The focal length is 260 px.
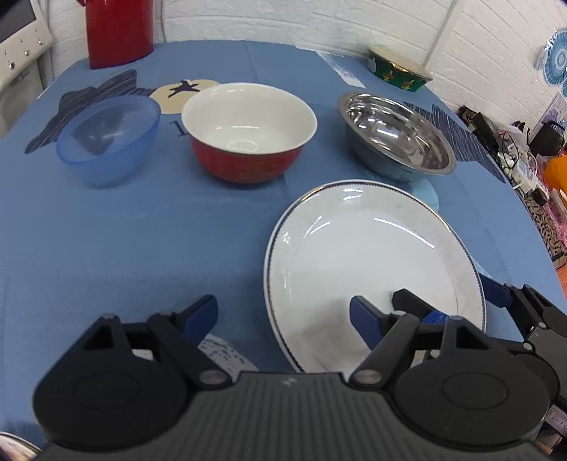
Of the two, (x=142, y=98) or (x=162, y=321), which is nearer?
(x=162, y=321)

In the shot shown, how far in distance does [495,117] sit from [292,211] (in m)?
1.08

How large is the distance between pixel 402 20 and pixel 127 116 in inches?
25.15

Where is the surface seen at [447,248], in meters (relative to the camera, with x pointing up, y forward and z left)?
(-0.011, 0.199, -0.132)

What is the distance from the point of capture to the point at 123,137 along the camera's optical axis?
0.21m

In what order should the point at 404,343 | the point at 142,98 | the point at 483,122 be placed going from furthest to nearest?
1. the point at 483,122
2. the point at 142,98
3. the point at 404,343

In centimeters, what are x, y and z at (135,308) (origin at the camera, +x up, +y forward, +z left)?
(-4.6, 14.3, 10.0)

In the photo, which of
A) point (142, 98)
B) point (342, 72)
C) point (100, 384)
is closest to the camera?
point (100, 384)

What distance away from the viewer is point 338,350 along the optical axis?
15.1 centimetres

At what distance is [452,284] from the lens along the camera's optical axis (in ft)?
0.62

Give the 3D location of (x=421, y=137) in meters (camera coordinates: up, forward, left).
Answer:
(0.118, 0.276, -0.155)

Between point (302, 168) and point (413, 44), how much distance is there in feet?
1.94

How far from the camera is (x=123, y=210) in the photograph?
17.7 centimetres

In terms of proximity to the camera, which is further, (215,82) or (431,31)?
(431,31)

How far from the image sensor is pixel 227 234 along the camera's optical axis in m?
0.19

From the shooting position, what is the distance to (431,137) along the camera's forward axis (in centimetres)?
27.3

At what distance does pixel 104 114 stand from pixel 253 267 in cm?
21.0

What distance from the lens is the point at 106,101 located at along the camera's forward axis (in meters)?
0.19

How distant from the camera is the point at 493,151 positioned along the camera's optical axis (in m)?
0.61

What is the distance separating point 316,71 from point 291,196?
1.048ft

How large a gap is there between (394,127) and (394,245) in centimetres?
16.4

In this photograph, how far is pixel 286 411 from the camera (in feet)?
0.16

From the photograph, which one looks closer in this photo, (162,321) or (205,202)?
(162,321)
